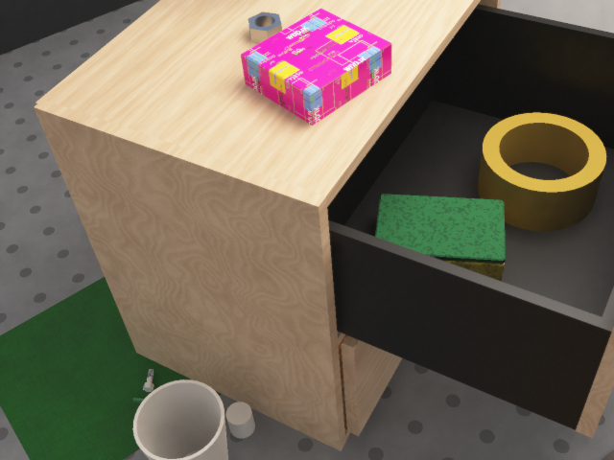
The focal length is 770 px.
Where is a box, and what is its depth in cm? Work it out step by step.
Pixel: (317, 65)
Endpoints: (266, 96), (366, 30)
Size in pixels = √((366 − 266)² + (96 − 30)²) = 120 px
Physical size ≈ 8.9 cm
Distance from the camera = focal length × physical size ÷ size in pixels = 770 × 8.9 ÷ 120 = 57.1 cm
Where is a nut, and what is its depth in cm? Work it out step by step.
Pixel: (264, 26)
Endpoints: (250, 32), (279, 18)
Size in pixels = √((279 − 250)² + (32 − 18)²) = 32 px
Physical size ≈ 2.7 cm
Distance from the camera = focal length × physical size ÷ size in pixels = 770 × 2.7 ÷ 32 = 65.0 cm
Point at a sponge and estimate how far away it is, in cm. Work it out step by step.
Pixel: (447, 229)
Endpoints: (376, 225), (505, 241)
Size in pixels = √((505 − 376)² + (241 − 225)²) = 130 px
Physical size ≈ 10.6 cm
Distance from the camera = focal length × physical size ÷ size in pixels = 770 × 10.6 ÷ 130 = 62.8 cm
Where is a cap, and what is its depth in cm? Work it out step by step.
Pixel: (240, 420)
Endpoints: (236, 402), (245, 437)
Size in pixels = √((245 − 236)² + (437 − 402)²) = 36 px
Physical size ≈ 3.5 cm
Distance from the camera = focal length × physical size ÷ size in pixels = 770 × 3.5 ÷ 36 = 74.9 cm
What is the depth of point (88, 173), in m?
0.61
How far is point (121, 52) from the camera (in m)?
0.63
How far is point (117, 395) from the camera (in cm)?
79.3
